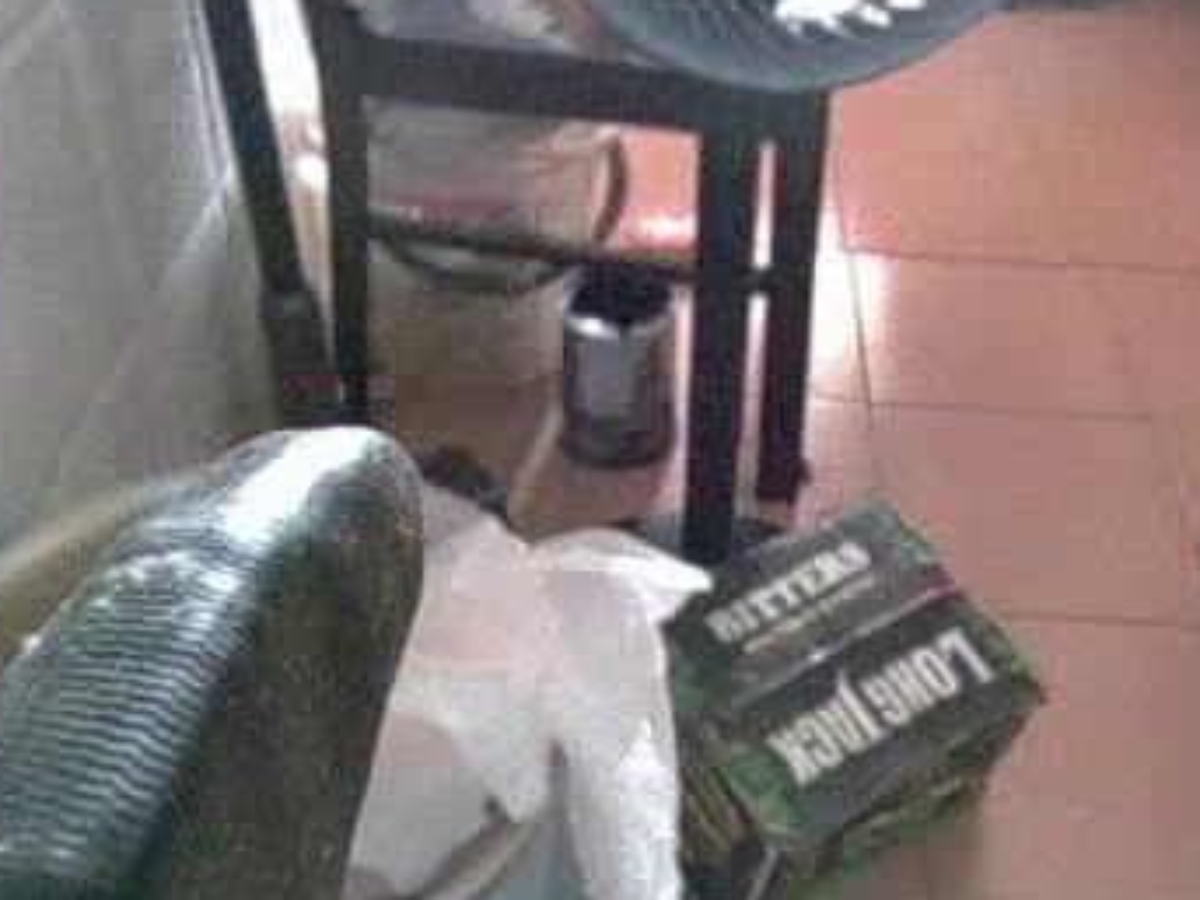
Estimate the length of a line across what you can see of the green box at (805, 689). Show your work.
Actual size ≈ 20.1 cm
Opposite edges: (733, 567), (891, 836)
Apparent size = √((891 - 733)² + (836 - 567)²) = 312 px
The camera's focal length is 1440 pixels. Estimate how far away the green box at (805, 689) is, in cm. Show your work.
Depth = focal length · actual size / apparent size = 1440 · 20.1 / 312 = 92.8 cm
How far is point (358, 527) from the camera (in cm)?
8.7
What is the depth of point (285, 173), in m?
1.048
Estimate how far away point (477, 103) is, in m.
1.006
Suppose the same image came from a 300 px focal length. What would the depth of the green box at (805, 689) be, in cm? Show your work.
Depth = focal length · actual size / apparent size = 300 · 20.1 / 312 = 19.3 cm
